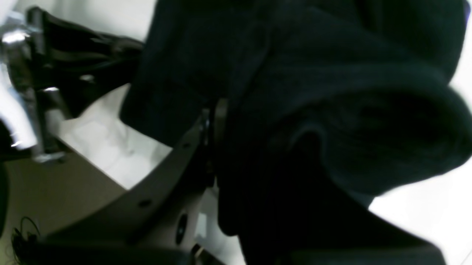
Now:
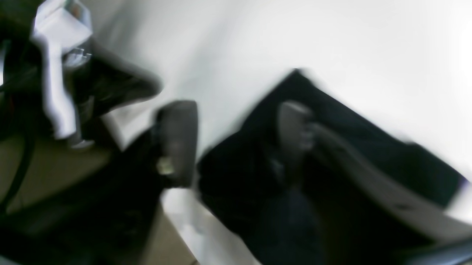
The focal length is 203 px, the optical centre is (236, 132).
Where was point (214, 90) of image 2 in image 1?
[120, 15]
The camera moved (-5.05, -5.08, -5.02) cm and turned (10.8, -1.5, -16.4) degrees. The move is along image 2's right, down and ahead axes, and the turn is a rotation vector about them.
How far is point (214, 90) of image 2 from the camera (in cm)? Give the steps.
Same point in image 1: (120, 15)
Lens distortion: small
Without the rotation = (120, 15) rotated by (-10.8, 1.5, 16.4) degrees = (166, 39)
Parallax in y = 39 - 90 = -51 px
Pixels from centre = 39 - 132 = -93 px
Depth = (focal length * move down - pixels from centre * move ahead) / parallax = (203 * (-5.08) - (-93) * (-5.02)) / (-51) = (-1031.24 - 466.86) / (-51) = -1498.1 / (-51) = 29.4 cm
